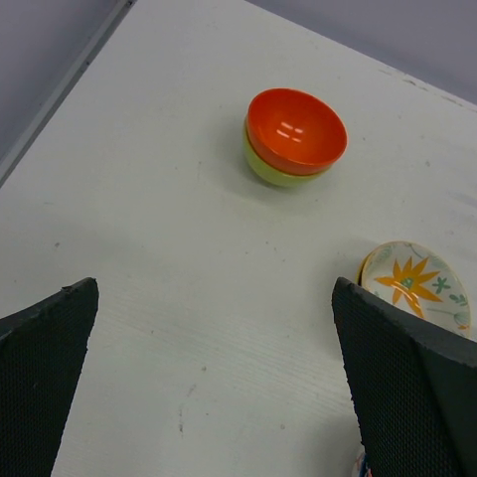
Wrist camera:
Taken left-right from the claw, the yellow bowl at x=270, y=174 is located 5.2 cm to the right.
Aligning the TCP with the orange bowl at x=297, y=133 requires a shift to the right.
Projected onto the approach axis, the distance from the fingertips to the orange bowl at x=297, y=133 comes to 31.4 cm.
Ignoring sideways offset, the yellow bowl at x=270, y=174 is ahead of the fingertips along the gripper's pointing direction by 25.3 cm.
